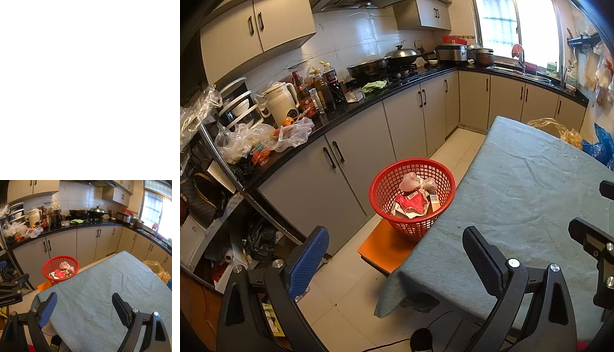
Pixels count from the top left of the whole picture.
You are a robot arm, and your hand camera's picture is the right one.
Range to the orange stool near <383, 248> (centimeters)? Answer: 47.4
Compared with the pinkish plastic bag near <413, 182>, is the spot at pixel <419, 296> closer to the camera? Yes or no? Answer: Yes
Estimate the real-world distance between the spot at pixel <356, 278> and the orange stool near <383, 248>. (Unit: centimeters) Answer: 62.9
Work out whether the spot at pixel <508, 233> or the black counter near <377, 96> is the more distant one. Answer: black counter near <377, 96>
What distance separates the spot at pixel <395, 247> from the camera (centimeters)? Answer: 46.8
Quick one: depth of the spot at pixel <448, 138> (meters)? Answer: 1.755
